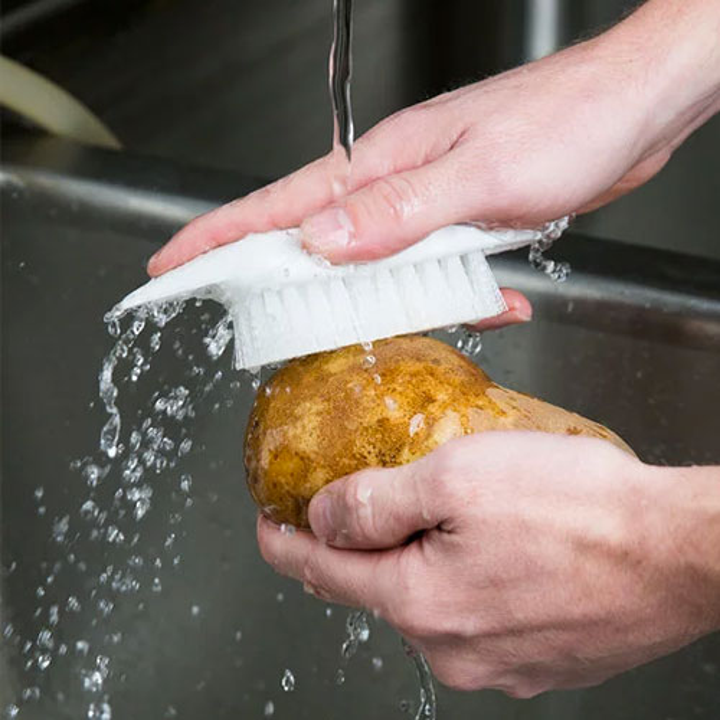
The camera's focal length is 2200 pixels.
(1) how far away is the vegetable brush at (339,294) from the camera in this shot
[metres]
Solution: Around 0.654 m
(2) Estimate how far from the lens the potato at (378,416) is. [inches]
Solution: Around 24.8 in
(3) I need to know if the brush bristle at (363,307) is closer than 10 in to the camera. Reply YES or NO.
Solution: NO
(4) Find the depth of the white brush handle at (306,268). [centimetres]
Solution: Around 64.6 cm
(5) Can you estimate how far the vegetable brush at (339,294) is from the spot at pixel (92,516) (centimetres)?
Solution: Around 21.9 cm
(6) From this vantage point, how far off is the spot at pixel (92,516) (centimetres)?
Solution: Around 83.5 cm
